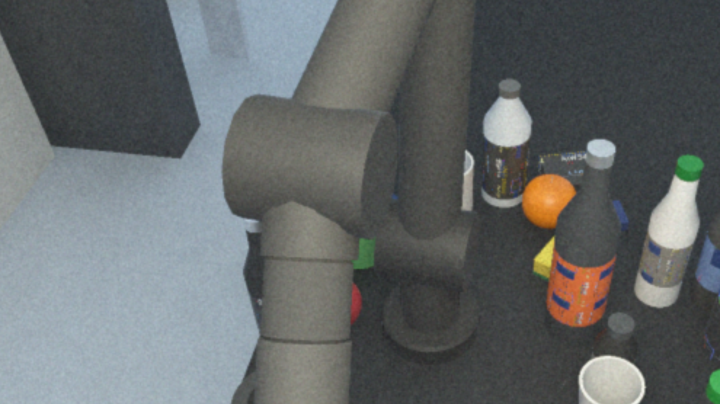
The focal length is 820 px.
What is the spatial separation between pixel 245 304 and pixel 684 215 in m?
1.349

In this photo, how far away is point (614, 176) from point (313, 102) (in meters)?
0.783

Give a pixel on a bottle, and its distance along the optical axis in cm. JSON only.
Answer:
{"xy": [584, 253], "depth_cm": 92.8}

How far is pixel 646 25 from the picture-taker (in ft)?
5.205

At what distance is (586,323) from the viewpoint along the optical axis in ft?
3.326

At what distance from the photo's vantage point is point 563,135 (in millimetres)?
1358

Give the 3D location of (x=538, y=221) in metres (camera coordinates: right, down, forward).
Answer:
(0.258, 0.028, 1.172)

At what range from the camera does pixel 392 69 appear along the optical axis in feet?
2.147

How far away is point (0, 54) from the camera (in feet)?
7.630

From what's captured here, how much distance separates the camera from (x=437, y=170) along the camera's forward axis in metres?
0.887

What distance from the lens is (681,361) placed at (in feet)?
3.319

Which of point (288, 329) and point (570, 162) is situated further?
point (570, 162)

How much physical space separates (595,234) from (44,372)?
1.530m

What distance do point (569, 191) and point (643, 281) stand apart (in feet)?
0.569

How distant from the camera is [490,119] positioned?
116.0cm

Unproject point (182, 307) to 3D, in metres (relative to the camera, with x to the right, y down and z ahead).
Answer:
(-0.441, 0.266, 2.123)
